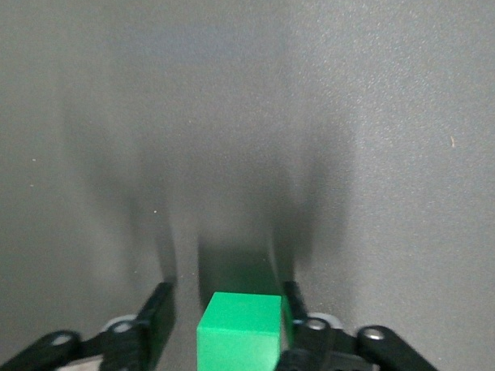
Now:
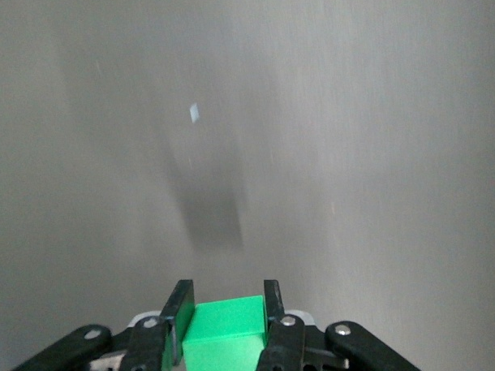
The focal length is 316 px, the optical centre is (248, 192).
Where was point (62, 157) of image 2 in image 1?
out of view
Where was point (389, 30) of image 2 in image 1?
out of view
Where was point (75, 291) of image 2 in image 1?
out of view
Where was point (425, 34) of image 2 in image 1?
out of view
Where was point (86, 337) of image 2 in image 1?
on the gripper
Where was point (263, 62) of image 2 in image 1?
out of view
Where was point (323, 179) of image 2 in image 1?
out of view
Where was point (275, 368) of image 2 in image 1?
on the gripper
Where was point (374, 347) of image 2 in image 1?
on the gripper
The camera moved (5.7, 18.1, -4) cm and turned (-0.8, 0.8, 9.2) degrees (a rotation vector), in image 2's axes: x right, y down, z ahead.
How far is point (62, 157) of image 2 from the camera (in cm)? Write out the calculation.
Match in image 1: out of view, so can't triangulate
Estimated depth ~ 22.7 cm
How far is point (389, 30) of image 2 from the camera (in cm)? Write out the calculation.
Match in image 1: out of view, so can't triangulate
Estimated depth ~ 19.5 cm
